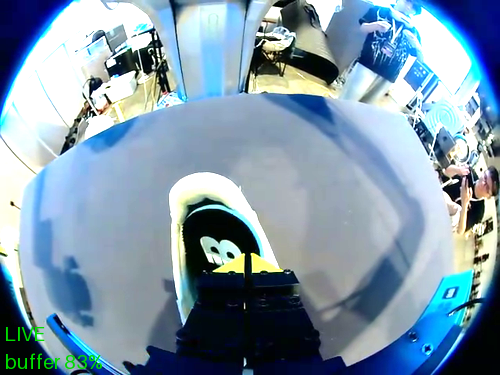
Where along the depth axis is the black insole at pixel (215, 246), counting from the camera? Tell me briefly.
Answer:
I'd say 11 cm.
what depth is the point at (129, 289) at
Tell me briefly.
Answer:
The camera is 15 cm from the point at (129, 289).
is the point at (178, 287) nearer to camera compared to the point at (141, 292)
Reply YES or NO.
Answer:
YES
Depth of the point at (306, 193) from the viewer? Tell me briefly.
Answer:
Depth: 23 cm.
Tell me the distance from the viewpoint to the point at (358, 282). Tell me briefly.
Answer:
18 cm, roughly.
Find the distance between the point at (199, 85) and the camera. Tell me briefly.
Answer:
I'd estimate 52 cm.
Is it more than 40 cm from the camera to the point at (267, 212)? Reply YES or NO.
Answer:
NO
